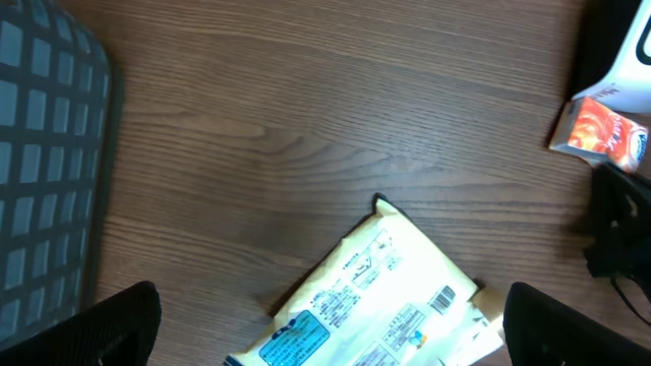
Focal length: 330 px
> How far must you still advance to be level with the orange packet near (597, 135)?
0.232 meters
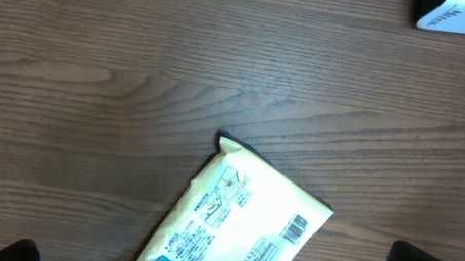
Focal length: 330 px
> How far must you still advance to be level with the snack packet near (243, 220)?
0.182 meters
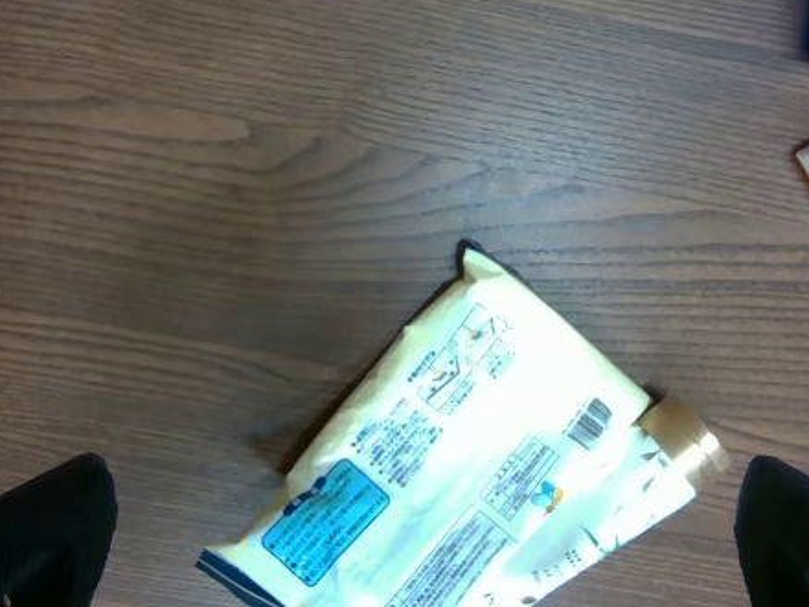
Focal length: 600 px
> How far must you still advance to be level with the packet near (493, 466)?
0.163 meters
